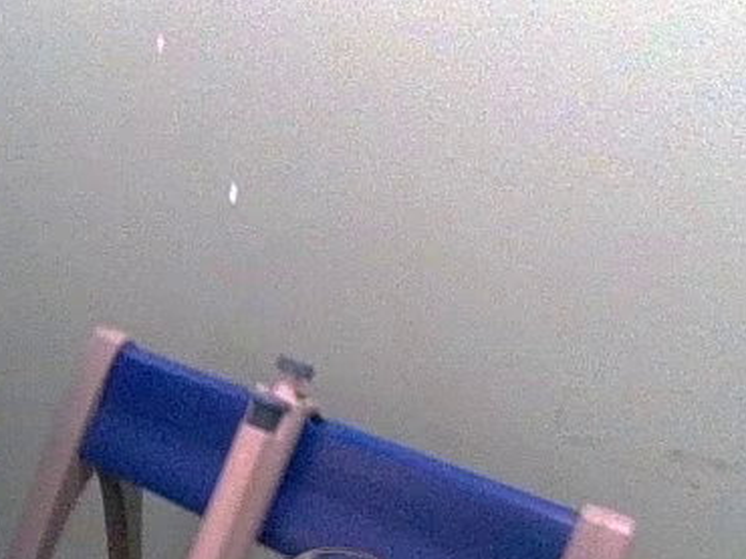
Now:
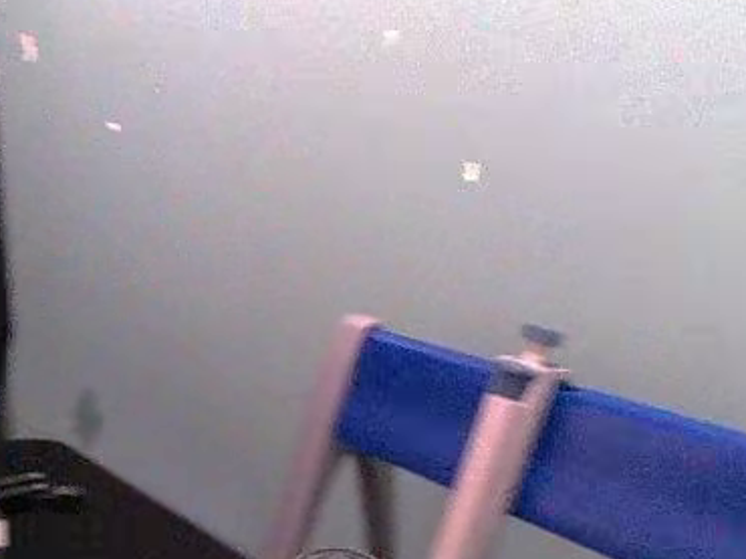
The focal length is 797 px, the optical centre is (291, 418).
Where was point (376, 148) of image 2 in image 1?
[138, 157]
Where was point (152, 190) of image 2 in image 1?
out of view
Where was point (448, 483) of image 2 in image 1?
[200, 509]
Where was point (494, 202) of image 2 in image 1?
[255, 228]
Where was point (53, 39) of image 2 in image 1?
out of view
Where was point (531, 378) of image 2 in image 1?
[285, 410]
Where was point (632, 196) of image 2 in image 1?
[381, 239]
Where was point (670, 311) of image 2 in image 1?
[410, 350]
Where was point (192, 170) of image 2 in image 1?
out of view
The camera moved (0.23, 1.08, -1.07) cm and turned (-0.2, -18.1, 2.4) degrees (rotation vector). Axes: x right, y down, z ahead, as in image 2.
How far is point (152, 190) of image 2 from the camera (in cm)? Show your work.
Match in image 1: out of view, so can't triangulate
Depth by eye ≈ 76.4 cm
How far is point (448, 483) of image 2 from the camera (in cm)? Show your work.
Match in image 1: (200, 509)
Lens distortion: small
Corrected for the turn = (200, 509) rotated by (0.2, 18.1, -2.4) degrees = (458, 506)
Shift in y = 506 − 483 = 23 px
Pixels from centre = 506 − 418 = 88 px
Depth = (focal length × move down − pixels from centre × move ahead) / shift = (797 × 1.08 − 88 × (-1.07)) / 23 = (860.76 − (-94.16)) / 23 = 954.92 / 23 = 41.5 cm
